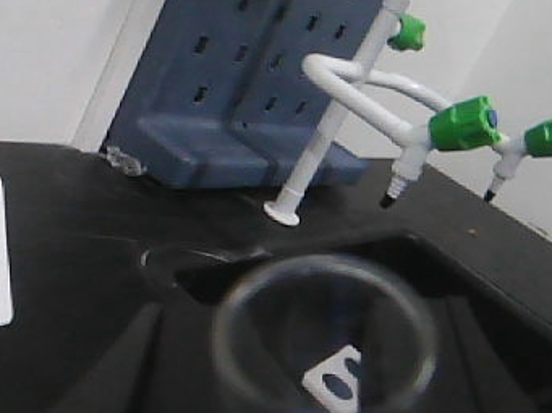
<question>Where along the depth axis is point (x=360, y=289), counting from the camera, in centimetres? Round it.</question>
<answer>The depth is 11 cm.</answer>
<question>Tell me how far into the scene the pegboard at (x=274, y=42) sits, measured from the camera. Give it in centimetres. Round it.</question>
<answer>Estimated at 92 cm.</answer>
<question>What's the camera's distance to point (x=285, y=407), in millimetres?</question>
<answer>It's roughly 85 mm from the lens.</answer>
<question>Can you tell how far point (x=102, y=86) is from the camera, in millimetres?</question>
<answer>The camera is 792 mm from point (x=102, y=86).</answer>
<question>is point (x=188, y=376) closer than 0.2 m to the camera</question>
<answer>yes</answer>
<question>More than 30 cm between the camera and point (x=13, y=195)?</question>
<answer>yes</answer>
